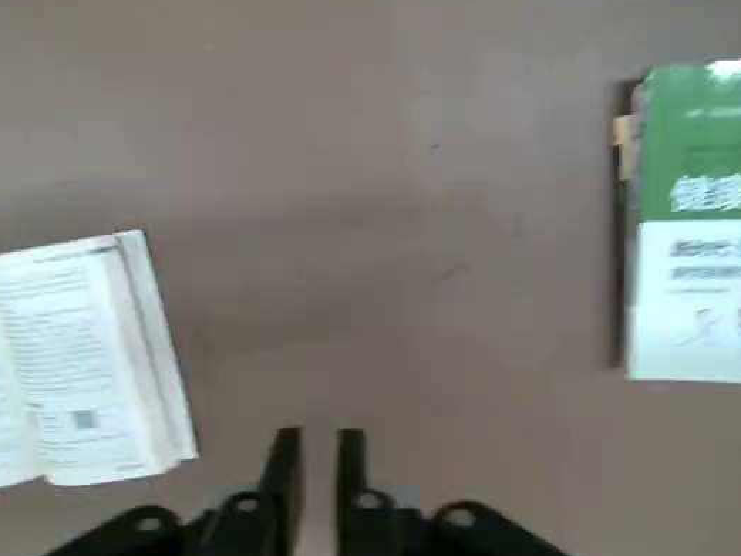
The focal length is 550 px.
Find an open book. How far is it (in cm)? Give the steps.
Position in the image: (40, 357)
Edge pixels: (16, 252), (57, 485)
Size in the image = sqrt((57 - 16)^2 + (485 - 252)^2) = 237 px
Physical size ≈ 24.4 cm
Depth = focal length * physical size / size in the image = 550 * 24.4 / 237 = 56.6 cm
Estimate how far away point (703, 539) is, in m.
0.495
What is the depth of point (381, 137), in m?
0.473
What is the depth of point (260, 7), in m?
0.468
